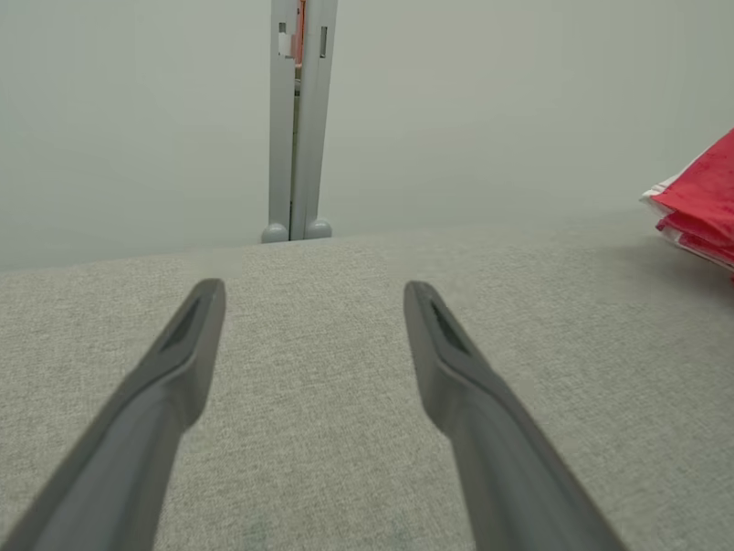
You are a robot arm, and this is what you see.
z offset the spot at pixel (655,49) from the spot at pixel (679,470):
56.4 cm
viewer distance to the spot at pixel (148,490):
6.3 cm
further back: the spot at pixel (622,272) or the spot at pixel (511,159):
The spot at pixel (511,159)
